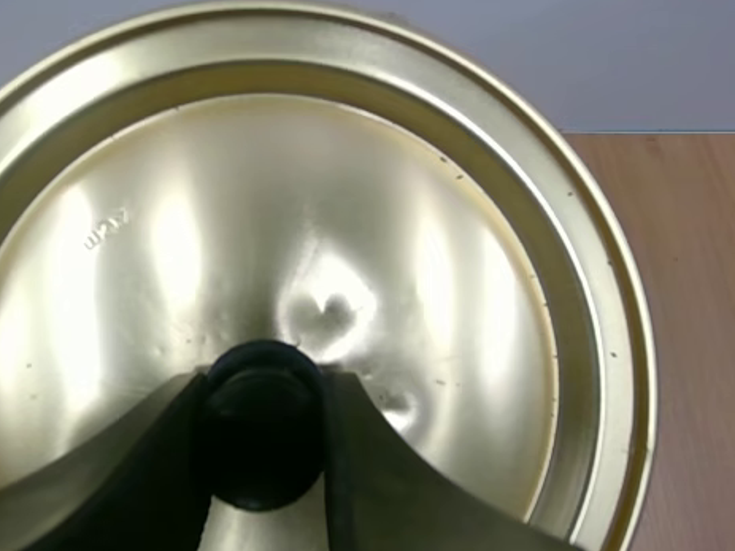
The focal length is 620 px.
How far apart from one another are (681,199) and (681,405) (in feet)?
0.502

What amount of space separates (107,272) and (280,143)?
0.050 metres

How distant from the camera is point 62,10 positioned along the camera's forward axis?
306mm

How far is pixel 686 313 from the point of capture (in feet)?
1.423

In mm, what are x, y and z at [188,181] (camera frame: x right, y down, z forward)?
(-42, -22, 141)

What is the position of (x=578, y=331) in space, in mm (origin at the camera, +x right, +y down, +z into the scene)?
(48, 12, 144)

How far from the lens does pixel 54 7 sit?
0.995 feet

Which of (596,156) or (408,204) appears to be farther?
(596,156)

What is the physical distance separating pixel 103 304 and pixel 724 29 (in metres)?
0.391

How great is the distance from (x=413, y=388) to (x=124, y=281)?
7.1cm

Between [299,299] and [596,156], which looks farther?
[596,156]

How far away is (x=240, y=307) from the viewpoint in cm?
14.3

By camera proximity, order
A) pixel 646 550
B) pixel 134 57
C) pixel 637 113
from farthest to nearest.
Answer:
1. pixel 637 113
2. pixel 646 550
3. pixel 134 57

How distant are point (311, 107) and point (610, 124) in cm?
38.5

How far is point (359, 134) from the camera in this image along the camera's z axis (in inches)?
5.74

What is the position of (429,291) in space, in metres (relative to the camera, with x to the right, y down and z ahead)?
(0.014, 0.004, 0.148)

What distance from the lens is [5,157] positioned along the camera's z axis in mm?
128

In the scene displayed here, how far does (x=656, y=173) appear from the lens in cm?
47.0

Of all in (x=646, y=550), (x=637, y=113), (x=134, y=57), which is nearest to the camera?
(x=134, y=57)

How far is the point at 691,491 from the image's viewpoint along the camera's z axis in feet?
1.289

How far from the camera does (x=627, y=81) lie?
41.6cm

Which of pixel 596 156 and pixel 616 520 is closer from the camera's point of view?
pixel 616 520

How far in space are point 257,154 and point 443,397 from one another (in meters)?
0.072
